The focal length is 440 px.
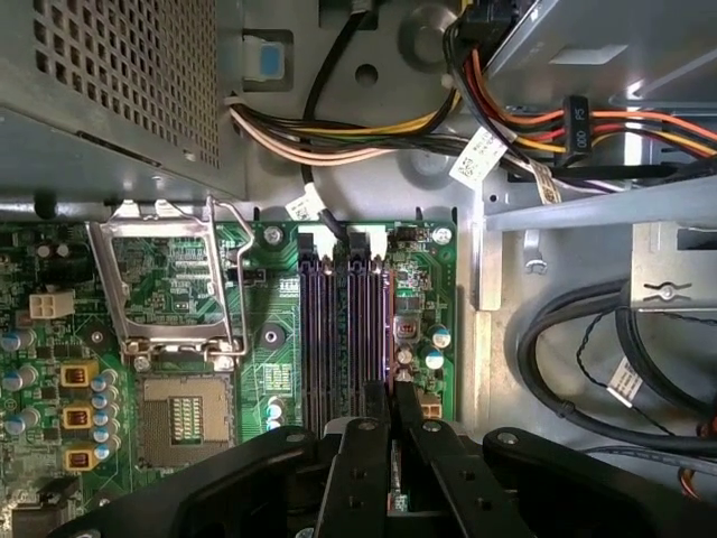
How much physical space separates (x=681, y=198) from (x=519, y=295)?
0.440ft

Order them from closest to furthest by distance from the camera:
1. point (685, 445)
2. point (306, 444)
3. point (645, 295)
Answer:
point (306, 444)
point (645, 295)
point (685, 445)

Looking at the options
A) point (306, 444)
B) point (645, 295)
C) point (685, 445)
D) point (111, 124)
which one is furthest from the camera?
point (685, 445)

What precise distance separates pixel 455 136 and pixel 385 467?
0.14 m

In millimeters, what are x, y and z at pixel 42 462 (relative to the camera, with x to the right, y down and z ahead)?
(-139, 83, 192)

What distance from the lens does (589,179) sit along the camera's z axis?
175 mm

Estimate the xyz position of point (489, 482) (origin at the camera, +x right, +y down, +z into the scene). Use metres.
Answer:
(0.025, 0.041, 0.086)

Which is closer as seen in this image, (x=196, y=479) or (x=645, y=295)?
(x=196, y=479)

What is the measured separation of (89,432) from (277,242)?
11.7cm

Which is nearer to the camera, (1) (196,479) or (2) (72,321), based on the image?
(1) (196,479)

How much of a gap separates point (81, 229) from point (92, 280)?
2.2 cm

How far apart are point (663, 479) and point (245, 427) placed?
0.643 feet

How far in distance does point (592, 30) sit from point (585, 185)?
0.275 ft

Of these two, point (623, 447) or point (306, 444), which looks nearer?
point (306, 444)

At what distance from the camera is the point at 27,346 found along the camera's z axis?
18.8 cm

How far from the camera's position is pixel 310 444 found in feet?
0.35

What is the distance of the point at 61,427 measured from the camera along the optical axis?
191 mm

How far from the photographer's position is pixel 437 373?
0.19 m

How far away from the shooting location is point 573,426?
21.0 cm

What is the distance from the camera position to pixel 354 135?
18.6cm

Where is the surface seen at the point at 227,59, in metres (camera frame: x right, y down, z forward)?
(-0.051, -0.082, 0.169)

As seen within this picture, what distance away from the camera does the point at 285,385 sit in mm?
193

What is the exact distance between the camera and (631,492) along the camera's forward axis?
0.273 ft
